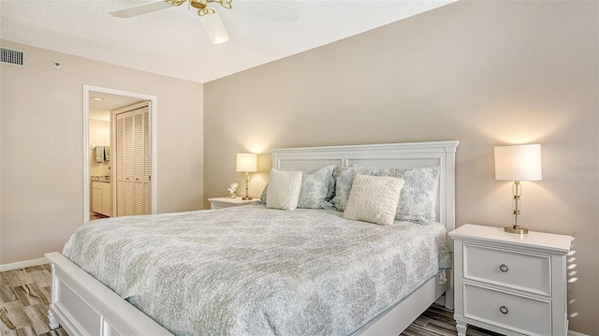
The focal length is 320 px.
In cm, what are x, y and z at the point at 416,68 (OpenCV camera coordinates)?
(104, -88, 281)

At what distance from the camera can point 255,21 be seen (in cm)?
296

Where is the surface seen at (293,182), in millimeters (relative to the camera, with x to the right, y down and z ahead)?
(-60, 138, 3104)

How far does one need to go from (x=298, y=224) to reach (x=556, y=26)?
7.33 feet

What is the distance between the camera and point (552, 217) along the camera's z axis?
2.17 m

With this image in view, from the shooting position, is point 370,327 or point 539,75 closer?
point 370,327

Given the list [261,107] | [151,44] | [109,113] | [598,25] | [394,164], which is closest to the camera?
[598,25]

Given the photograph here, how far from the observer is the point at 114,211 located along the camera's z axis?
6.13m

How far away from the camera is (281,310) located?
1.11 m

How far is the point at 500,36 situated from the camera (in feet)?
7.80

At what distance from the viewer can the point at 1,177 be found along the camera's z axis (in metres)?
3.39

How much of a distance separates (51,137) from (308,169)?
3024 mm

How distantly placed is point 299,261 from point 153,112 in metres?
3.99

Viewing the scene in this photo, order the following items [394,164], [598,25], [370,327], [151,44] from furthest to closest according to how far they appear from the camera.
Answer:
[151,44] → [394,164] → [598,25] → [370,327]

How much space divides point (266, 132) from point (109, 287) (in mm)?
2806

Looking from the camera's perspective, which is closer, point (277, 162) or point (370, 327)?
point (370, 327)

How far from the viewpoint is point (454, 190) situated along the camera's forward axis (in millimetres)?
2574

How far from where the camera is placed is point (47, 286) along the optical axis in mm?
2945

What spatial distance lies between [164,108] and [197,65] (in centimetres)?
94

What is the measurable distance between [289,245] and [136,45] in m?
3.14

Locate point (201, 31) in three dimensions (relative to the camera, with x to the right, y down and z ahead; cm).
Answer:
(-98, -137, 318)

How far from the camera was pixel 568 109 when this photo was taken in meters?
2.12

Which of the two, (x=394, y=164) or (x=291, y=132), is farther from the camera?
(x=291, y=132)
